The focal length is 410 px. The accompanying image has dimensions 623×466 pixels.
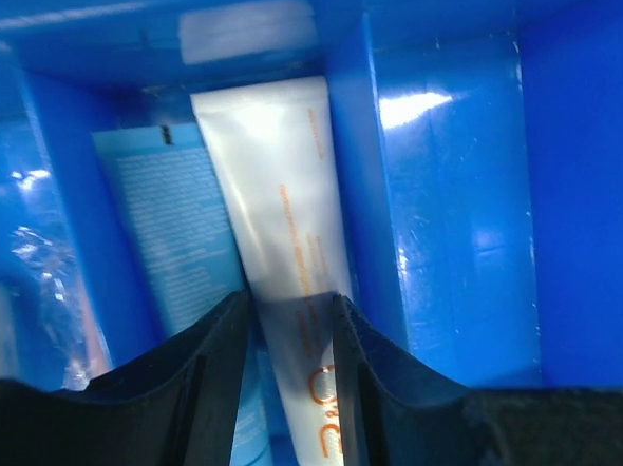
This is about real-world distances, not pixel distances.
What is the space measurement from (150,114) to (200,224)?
4.3 centimetres

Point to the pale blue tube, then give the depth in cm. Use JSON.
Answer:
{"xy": [169, 231], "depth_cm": 13.8}

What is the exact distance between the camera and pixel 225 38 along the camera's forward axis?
0.10 m

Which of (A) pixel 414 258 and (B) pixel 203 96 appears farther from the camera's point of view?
(A) pixel 414 258

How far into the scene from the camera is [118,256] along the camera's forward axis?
0.13 meters

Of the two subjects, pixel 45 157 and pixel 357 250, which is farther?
pixel 357 250

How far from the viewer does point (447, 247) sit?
0.18 metres

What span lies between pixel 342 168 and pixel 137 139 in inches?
2.79

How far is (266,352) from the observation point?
0.544ft

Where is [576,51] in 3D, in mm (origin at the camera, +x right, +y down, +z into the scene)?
(90, -62, 139)

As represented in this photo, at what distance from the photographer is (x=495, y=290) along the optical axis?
0.18 meters

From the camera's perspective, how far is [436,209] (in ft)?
0.57

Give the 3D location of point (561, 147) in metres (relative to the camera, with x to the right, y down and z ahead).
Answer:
(0.095, -0.033, 0.154)

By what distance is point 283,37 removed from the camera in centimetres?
10.8

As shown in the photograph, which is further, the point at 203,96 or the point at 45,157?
the point at 203,96

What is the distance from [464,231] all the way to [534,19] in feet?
0.27

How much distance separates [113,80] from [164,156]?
28mm

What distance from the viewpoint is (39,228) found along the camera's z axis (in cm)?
15.1
